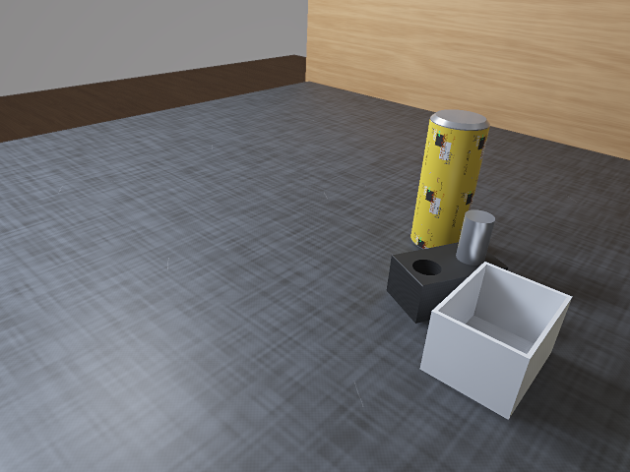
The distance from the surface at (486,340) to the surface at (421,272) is 0.115 m.
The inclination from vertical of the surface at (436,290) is 0°.
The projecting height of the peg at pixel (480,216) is 0.040 m.
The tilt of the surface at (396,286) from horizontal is 90°.
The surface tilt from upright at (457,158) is 0°.
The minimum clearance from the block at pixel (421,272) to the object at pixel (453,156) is 0.030 m.
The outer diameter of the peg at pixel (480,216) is 0.024 m.
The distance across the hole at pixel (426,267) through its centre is 0.024 m.
